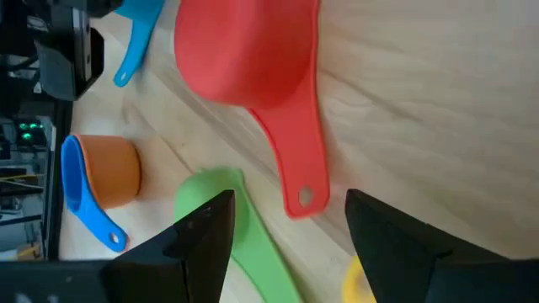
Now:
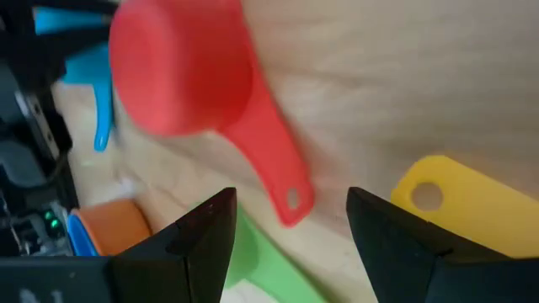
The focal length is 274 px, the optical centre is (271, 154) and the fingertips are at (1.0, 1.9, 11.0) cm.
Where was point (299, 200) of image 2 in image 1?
[312, 199]
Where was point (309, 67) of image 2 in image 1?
[361, 85]
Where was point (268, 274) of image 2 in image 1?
[249, 254]
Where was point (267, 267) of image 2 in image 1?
[252, 246]
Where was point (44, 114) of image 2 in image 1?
[90, 35]
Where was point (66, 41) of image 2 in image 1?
out of view
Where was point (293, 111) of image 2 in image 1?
[329, 118]
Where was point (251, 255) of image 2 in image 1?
[240, 230]
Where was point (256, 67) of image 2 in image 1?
[313, 67]
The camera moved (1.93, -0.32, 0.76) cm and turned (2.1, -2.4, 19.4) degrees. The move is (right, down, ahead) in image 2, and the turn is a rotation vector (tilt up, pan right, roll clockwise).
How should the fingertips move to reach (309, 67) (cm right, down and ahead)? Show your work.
In image 1: (361, 85)
Lens distortion: small
With the camera's turn undone = (361, 85) rotated by (-2.1, 2.4, -19.4) degrees = (346, 67)
Parallax in x = 346 - 309 = 37 px
Pixels from centre = 346 - 271 = 75 px
Depth = (focal length * move right - pixels from centre * move ahead) / parallax = (274 * 1.93 - 75 * 0.76) / 37 = (528.82 - 57) / 37 = 471.82 / 37 = 12.8 cm
Right of the camera = (x - centre x) * depth / focal length = (309 - 271) * 12.8 / 274 = 1.8 cm
Down from the camera = (y - centre y) * depth / focal length = (67 - 154) * 12.8 / 274 = -4.1 cm
Offset = (right, down, depth) - fingertips = (1.8, -4.1, 12.8) - (1.0, 1.9, 11.0) = (0.8, -6.0, 1.8) cm
Is that point where the fingertips would close? no
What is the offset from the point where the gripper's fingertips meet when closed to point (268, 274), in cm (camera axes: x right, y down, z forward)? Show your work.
In image 1: (249, 254)
Lens distortion: small
With the camera's turn undone = (249, 254) rotated by (-2.1, 2.4, -19.4) degrees = (297, 265)
Parallax in x = 297 - 268 = 29 px
Pixels from centre = 297 - 271 = 26 px
Depth = (focal length * move right - pixels from centre * move ahead) / parallax = (274 * 1.93 - 26 * 0.76) / 29 = (528.82 - 19.76) / 29 = 509.06 / 29 = 17.6 cm
Right of the camera = (x - centre x) * depth / focal length = (268 - 271) * 17.6 / 274 = -0.2 cm
Down from the camera = (y - centre y) * depth / focal length = (274 - 154) * 17.6 / 274 = 7.7 cm
Offset = (right, down, depth) - fingertips = (-0.2, 7.7, 17.6) - (1.0, 1.9, 11.0) = (-1.2, 5.8, 6.6) cm
Is that point where the fingertips would close? no
